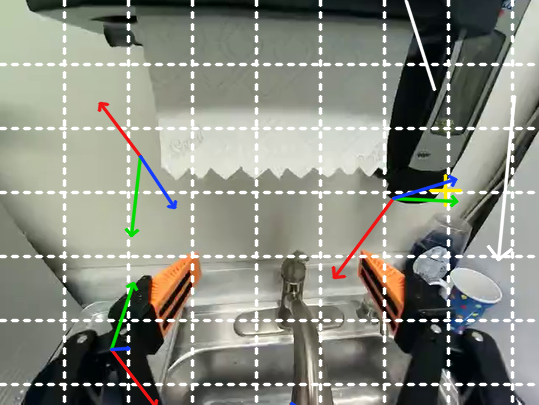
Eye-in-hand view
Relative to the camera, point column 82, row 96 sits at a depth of 297 millimetres.
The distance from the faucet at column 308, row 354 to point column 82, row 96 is 481 millimetres.
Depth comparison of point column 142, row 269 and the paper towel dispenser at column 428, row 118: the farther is point column 142, row 269.
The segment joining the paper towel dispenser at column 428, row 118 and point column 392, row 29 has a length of 169 millimetres.
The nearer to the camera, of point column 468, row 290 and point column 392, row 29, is point column 392, row 29.
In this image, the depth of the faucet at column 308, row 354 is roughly 240 millimetres.
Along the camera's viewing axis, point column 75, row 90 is 291 millimetres out.
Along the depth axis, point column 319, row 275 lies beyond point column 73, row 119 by 213 millimetres.
